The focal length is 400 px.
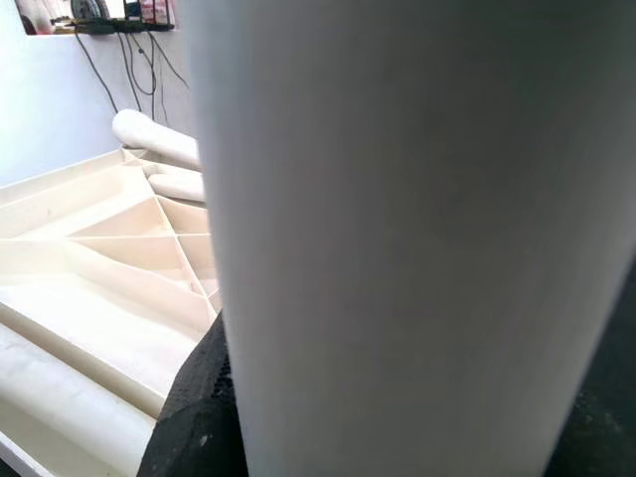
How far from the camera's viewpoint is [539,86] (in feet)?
0.13

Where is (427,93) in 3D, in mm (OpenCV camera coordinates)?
(11, -14, 40)

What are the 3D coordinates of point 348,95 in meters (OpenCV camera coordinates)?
(0.003, -0.014, 0.041)

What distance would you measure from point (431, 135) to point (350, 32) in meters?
0.01

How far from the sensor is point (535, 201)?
0.04 meters

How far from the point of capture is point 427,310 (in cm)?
5.0

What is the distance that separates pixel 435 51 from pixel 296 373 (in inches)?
1.74

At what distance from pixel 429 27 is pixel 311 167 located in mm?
18

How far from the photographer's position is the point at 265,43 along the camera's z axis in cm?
4.2

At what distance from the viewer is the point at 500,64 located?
0.04 meters

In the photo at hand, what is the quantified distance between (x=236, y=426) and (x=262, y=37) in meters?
0.06

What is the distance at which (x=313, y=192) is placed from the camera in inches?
1.80

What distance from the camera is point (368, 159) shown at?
0.04 metres

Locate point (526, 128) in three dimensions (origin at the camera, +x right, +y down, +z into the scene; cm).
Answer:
(2.2, -1.1, 4.2)

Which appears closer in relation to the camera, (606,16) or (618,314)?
(606,16)

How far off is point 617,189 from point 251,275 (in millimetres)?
46

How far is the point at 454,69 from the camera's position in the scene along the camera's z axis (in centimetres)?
3.9

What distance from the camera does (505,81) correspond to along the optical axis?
40 mm
